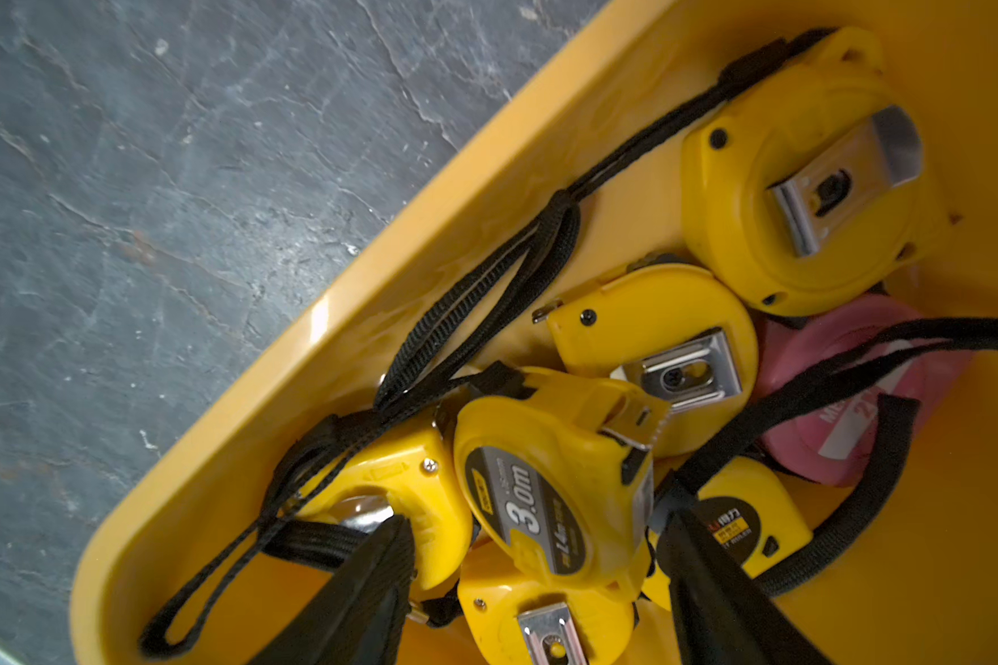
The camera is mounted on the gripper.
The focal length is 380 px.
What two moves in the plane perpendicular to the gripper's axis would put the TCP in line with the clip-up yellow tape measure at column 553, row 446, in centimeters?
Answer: right by 0.3 cm, then up by 2.5 cm
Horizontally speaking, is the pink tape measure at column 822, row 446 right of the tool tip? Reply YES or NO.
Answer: YES
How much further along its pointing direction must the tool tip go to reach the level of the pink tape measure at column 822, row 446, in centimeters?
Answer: 2.9 cm
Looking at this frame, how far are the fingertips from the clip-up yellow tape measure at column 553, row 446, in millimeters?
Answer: 26 mm
